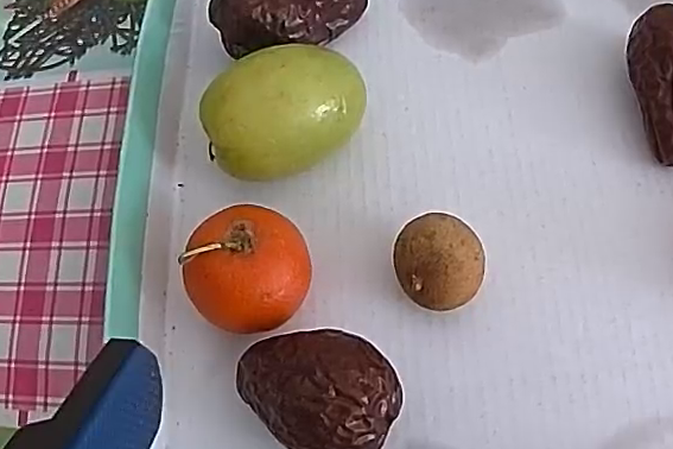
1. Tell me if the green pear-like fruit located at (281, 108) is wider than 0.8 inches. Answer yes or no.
Yes
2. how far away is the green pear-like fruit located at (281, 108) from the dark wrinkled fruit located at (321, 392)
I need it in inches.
I'd say 3.0 inches.
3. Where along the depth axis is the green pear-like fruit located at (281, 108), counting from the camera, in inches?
The camera is 7.7 inches from the green pear-like fruit located at (281, 108).
